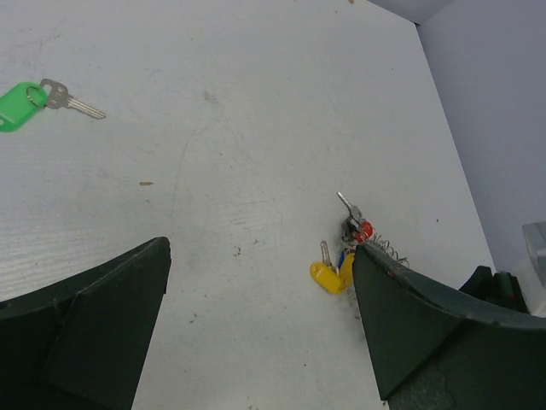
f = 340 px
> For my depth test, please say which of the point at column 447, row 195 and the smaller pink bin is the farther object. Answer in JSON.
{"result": null}
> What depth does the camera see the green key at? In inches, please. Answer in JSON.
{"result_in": 10.6}
